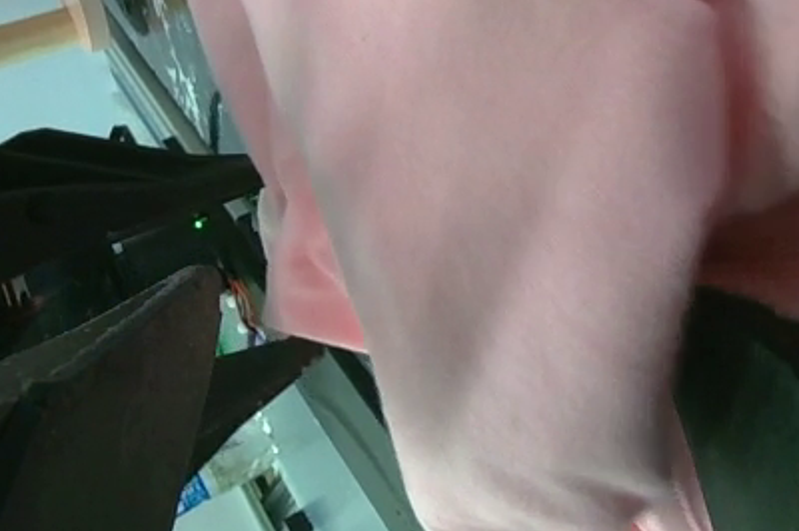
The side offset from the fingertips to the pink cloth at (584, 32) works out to 0.018 metres to the right.
